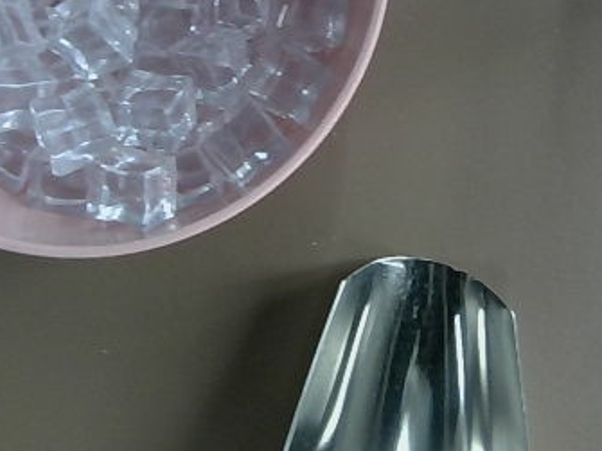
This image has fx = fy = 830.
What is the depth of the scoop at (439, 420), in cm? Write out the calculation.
Real size ≈ 10.0 cm
Opposite edges: (293, 420), (523, 420)
Size in pixels = 523 - 293 = 230 px
Depth = focal length * real size / size in pixels = 830 * 10.0 / 230 = 36.1 cm
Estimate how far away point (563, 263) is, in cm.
40.4
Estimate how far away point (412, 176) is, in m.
0.404
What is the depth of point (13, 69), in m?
0.348
